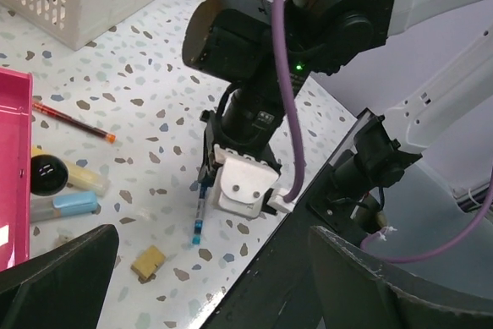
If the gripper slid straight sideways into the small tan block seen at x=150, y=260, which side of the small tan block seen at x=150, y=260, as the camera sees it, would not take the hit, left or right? left
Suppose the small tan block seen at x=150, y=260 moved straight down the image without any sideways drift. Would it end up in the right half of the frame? no
